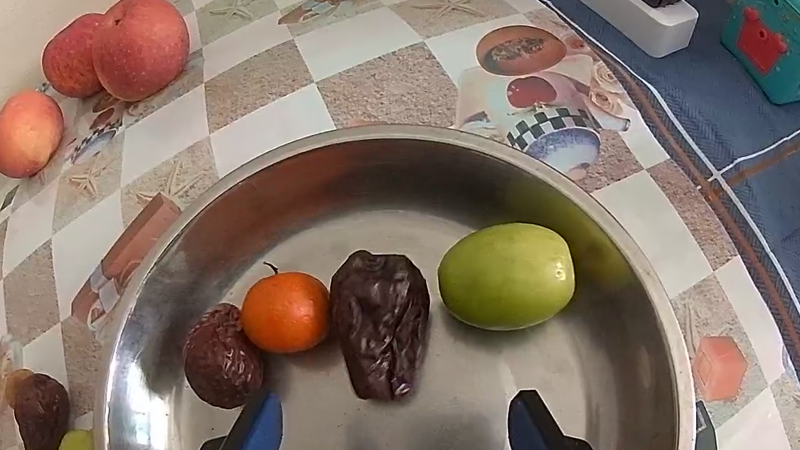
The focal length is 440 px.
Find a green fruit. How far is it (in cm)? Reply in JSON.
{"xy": [506, 276], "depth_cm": 14.5}
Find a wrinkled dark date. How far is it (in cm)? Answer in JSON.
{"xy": [380, 296], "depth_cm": 15.1}
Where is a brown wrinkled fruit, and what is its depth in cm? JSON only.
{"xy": [40, 399], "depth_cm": 16.5}
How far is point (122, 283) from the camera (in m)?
0.207
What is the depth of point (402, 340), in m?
0.155
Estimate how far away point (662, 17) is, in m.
0.192
